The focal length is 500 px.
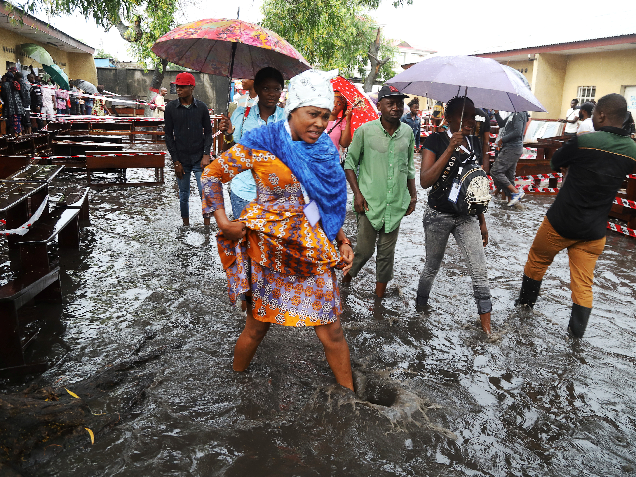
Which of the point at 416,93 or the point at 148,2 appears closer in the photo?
the point at 416,93

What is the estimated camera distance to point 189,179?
704 cm

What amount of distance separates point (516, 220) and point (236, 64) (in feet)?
18.7

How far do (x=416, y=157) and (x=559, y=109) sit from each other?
6.22 metres

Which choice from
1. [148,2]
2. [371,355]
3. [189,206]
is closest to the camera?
[371,355]

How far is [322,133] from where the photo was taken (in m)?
2.81

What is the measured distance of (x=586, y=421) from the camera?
3.05 meters

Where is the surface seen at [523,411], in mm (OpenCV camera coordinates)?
(1297, 1094, 3125)

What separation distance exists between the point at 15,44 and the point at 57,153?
12.1 m

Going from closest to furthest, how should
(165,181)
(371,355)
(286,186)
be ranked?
(286,186), (371,355), (165,181)

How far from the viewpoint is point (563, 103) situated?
18798 millimetres

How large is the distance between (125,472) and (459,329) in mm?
2940

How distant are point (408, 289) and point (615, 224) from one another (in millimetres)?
5042

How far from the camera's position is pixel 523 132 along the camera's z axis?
31.5ft

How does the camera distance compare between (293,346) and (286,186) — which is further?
(293,346)

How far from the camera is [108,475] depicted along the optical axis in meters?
2.33

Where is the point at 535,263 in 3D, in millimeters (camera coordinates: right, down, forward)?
(1987, 225, 4522)

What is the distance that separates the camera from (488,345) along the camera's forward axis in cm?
404

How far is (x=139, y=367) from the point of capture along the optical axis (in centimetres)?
337

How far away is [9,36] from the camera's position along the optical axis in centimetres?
1954

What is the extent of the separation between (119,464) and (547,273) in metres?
5.25

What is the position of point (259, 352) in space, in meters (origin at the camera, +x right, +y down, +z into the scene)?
(-0.44, 0.85, 3.69)

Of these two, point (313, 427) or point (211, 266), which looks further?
point (211, 266)
